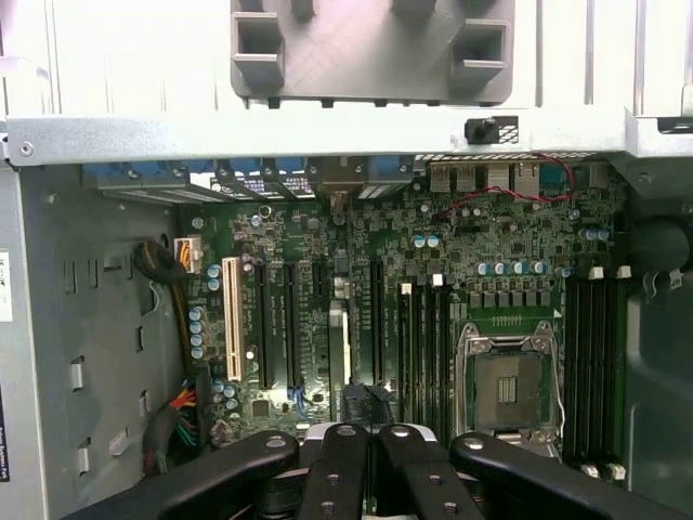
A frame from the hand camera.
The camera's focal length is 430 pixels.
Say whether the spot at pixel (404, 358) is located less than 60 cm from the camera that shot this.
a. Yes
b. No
a.

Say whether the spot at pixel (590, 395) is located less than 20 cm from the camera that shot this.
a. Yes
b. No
b.

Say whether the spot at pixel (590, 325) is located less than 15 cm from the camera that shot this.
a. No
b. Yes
a.

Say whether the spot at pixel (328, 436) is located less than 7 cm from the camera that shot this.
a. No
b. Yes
a.

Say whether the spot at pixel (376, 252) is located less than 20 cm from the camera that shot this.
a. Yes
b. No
b.

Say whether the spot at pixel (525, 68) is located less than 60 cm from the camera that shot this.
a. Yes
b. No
a.

